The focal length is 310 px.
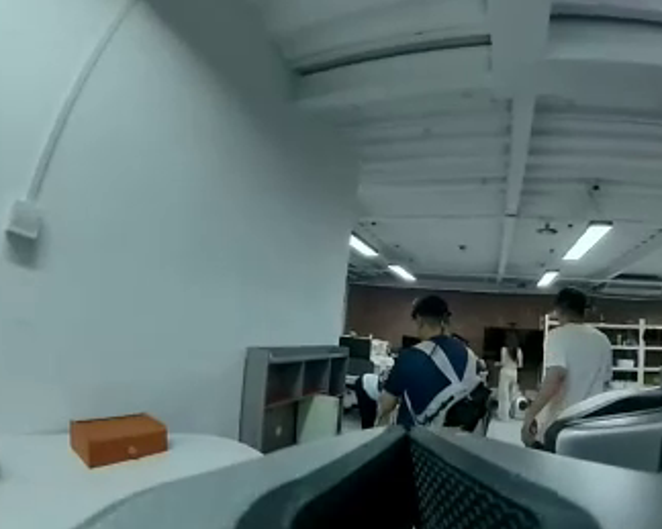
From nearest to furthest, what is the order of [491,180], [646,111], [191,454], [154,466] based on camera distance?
[154,466] → [191,454] → [646,111] → [491,180]

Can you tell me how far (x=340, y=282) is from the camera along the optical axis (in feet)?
7.67

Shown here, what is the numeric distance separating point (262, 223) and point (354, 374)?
3147 mm

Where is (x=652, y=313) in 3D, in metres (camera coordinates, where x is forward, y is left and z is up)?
(3.447, -5.424, -0.799)

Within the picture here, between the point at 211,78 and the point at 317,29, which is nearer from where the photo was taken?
the point at 211,78

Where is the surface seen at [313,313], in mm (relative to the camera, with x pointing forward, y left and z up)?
(2015, 118, -319)

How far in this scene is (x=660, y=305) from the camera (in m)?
3.40

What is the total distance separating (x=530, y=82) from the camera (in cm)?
110.6

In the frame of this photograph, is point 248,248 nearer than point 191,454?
No

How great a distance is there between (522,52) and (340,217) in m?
1.58

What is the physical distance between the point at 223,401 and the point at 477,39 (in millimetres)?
2106

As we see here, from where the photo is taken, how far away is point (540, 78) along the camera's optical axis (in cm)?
105.7

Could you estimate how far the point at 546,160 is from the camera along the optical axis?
195.0 cm

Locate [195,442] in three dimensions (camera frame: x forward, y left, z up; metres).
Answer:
(0.923, 0.471, -0.575)

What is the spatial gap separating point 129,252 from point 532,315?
5.17 metres

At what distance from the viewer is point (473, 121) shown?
179.6 cm

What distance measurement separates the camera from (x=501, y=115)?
5.432ft

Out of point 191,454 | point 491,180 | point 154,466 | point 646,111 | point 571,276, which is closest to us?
point 154,466

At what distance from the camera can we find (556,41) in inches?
36.66

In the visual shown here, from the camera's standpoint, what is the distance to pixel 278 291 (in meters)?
1.71

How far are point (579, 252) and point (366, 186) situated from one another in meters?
2.38

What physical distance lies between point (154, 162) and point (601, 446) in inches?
51.47
